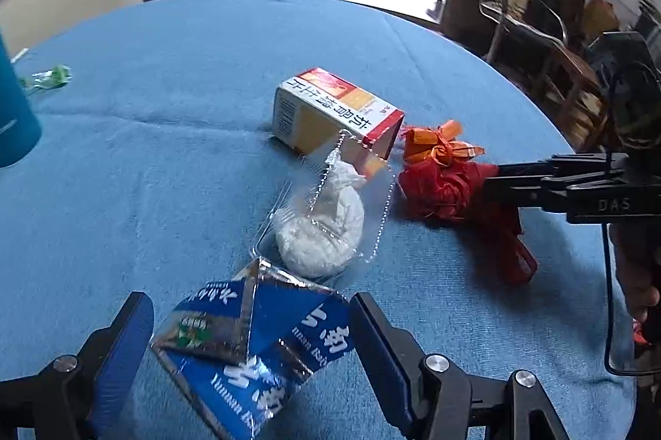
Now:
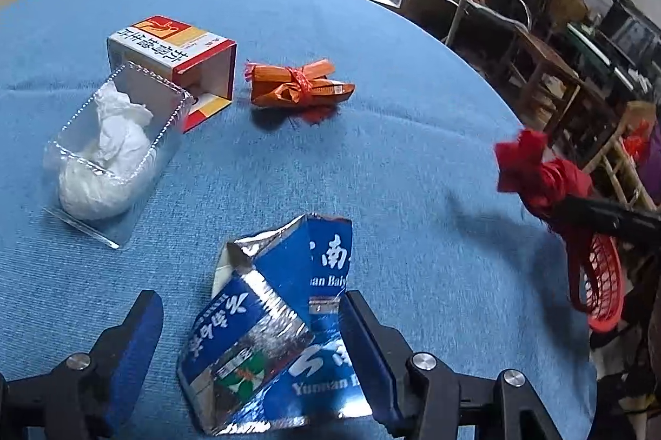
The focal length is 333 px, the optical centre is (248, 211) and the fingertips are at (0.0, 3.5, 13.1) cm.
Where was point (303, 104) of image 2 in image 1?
[447, 165]
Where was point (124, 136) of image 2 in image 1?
[356, 206]
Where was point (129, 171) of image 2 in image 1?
[356, 236]
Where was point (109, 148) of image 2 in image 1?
[348, 219]
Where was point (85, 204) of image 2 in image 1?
[321, 266]
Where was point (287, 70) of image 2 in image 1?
[433, 132]
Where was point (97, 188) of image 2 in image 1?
[332, 253]
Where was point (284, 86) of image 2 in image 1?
[435, 149]
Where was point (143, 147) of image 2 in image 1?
[363, 214]
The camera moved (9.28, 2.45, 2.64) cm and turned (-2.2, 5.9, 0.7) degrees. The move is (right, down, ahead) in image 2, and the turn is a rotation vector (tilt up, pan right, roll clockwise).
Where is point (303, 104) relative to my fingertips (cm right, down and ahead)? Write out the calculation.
Match in image 1: (447, 165)
Lens distortion: too large to triangulate
Depth ≈ 21.4 cm
Right of the camera ≈ 3.7 cm
Down from the camera ≈ -7.2 cm
From the fingertips = (right, down, depth) - fingertips = (3.7, -7.2, 21.4) - (0.0, 3.5, 13.1) = (3.7, -10.7, 8.3) cm
If I closed now, would that point be between the fingertips? no
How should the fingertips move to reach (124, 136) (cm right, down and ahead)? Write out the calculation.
Match in image 1: (356, 206)
Lens distortion: small
Without the rotation = (356, 206) rotated by (2.2, -5.9, -0.7) degrees = (319, 192)
Parallax in x = 319 - 124 = 195 px
Pixels from centre = 319 - 248 = 71 px
Depth = (focal length * move right - pixels from centre * move ahead) / parallax = (333 * 9.28 - 71 * 2.64) / 195 = (3090.24 - 187.44) / 195 = 2902.8 / 195 = 14.9 cm
Right of the camera ≈ -6.0 cm
Down from the camera ≈ -3.6 cm
From the fingertips = (right, down, depth) - fingertips = (-6.0, -3.6, 14.9) - (0.0, 3.5, 13.1) = (-6.0, -7.1, 1.8) cm
If I closed now, would that point be between the fingertips? no
